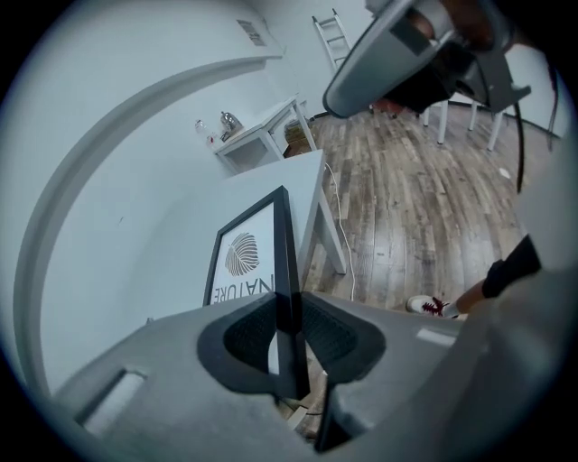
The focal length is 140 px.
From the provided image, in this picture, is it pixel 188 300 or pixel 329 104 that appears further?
pixel 188 300

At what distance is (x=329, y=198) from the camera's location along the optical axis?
112.5 cm

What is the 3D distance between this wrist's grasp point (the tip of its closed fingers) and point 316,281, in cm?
75.5

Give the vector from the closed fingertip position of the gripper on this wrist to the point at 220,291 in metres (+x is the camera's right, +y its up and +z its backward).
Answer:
(-0.093, -0.027, -0.041)

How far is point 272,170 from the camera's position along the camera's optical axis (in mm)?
284

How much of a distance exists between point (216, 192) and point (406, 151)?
168.4 centimetres

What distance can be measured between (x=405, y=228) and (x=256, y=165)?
1494mm

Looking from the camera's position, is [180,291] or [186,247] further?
[186,247]

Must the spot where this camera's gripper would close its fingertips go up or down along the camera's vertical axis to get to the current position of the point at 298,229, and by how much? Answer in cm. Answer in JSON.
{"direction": "up", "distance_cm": 5.1}

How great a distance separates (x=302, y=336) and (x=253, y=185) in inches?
11.16

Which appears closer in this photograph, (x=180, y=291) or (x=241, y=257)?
(x=241, y=257)

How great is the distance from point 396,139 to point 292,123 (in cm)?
145.3

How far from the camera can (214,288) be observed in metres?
0.157

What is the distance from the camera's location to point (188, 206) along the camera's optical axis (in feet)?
1.571

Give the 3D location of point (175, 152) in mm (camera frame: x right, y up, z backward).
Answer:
(-804, 534, -726)

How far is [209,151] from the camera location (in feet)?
3.123

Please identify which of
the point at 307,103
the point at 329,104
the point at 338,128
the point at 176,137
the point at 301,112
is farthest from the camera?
the point at 307,103

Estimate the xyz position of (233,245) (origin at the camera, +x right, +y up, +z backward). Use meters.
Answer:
(-0.075, -0.024, -0.175)

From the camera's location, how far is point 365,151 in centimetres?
126.0

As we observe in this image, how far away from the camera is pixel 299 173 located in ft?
0.753

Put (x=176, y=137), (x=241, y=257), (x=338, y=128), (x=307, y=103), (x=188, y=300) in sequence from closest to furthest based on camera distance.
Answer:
(x=241, y=257), (x=188, y=300), (x=176, y=137), (x=338, y=128), (x=307, y=103)

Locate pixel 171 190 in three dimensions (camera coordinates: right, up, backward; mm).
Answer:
(-806, 255, -743)

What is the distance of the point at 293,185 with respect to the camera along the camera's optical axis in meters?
0.218

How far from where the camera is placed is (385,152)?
3.705ft

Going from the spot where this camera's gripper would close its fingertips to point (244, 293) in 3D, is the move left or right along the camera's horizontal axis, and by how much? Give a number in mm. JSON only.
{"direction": "left", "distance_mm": 57}

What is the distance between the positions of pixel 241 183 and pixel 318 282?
707mm

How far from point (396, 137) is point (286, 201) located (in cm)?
191.8
